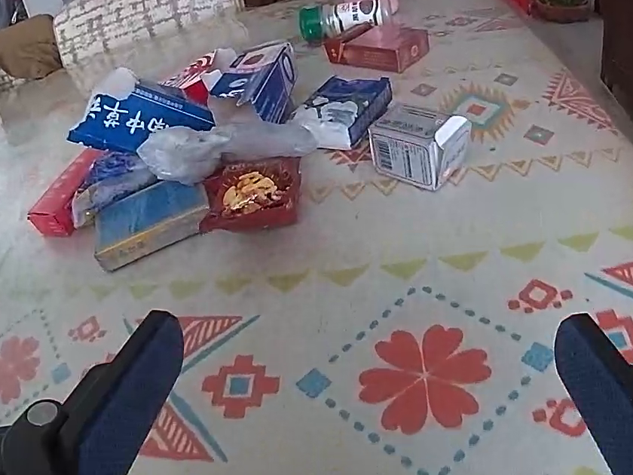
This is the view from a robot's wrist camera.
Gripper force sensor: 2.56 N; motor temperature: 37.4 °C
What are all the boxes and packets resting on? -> A patterned tablecloth or cover
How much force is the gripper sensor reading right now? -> The gripper force sensor reads 2.56 N.
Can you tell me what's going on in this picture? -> A gripper's two dark fingers reach over a pale, colourfully patterned cloth where assorted boxes, packets and a green-lidded container are scattered, many of them in a pile.
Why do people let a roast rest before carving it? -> So it keeps its juices
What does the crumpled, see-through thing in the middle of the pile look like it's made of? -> Thin clear plastic
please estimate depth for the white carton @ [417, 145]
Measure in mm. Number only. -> 262
